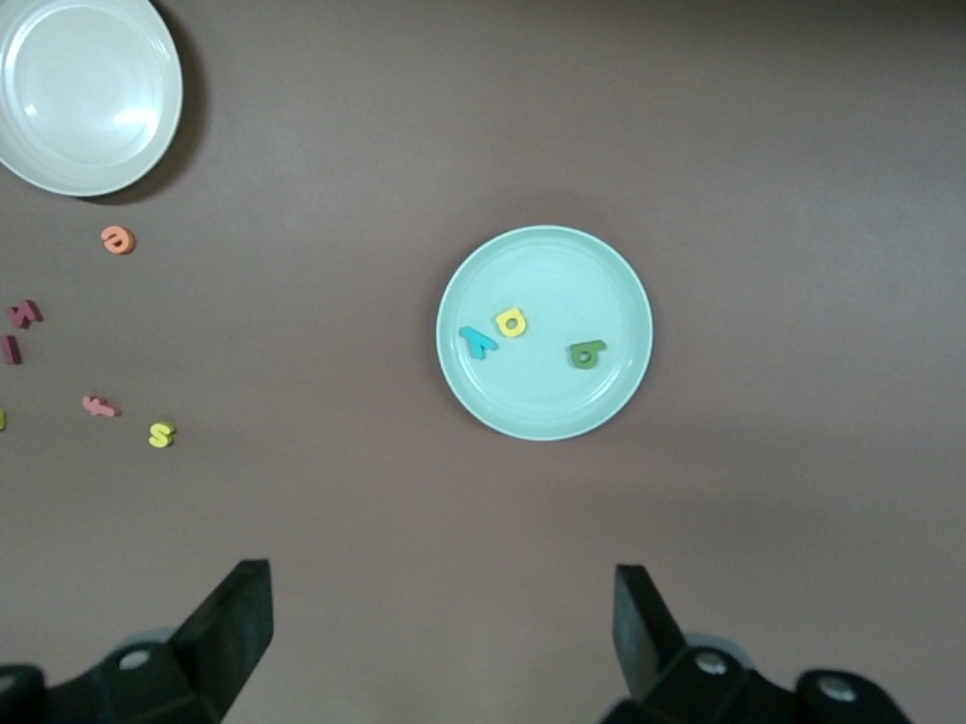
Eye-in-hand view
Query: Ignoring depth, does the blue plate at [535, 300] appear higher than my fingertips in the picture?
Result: Yep
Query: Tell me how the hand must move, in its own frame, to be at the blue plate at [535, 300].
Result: Right 6.0 cm / up 7.4 cm / forward 39.9 cm
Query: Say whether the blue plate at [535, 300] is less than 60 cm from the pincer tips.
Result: Yep
